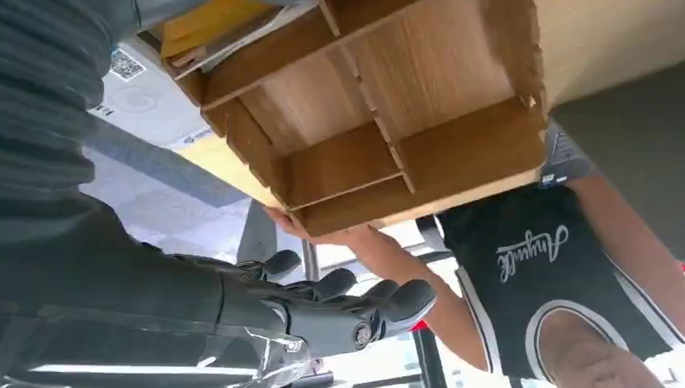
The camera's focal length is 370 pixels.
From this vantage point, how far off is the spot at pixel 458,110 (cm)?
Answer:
Depth: 29.6 cm.
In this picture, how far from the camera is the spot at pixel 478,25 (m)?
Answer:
It's 0.246 m away.
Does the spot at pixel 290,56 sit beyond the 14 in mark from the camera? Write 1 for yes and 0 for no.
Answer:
0
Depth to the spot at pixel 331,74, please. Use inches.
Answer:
The spot at pixel 331,74 sits about 10.5 in away.
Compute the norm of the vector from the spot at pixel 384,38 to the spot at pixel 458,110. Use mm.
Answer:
That's roughly 90 mm.
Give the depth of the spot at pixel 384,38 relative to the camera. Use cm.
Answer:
It's about 24.7 cm away.
